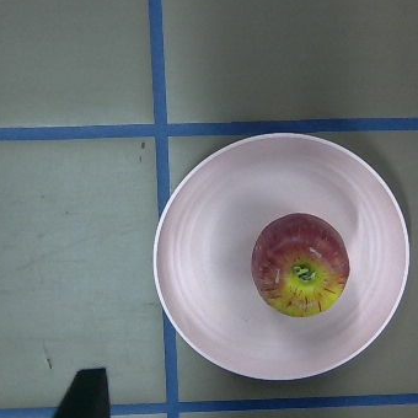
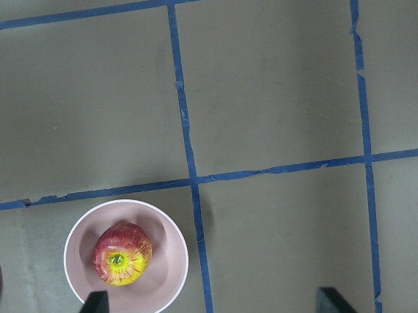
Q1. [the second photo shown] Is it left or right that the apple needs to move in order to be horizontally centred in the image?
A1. right

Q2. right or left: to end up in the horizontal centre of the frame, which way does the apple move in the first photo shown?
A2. left

